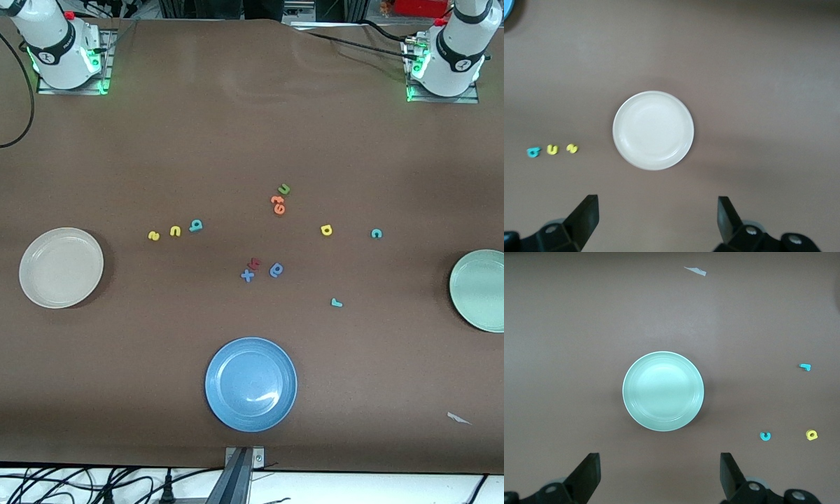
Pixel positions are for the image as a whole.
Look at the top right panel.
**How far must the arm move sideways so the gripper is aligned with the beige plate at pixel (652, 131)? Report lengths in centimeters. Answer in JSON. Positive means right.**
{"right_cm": -3.8}

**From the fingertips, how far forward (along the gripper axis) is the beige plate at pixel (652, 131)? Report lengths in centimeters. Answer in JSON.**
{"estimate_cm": 36.1}

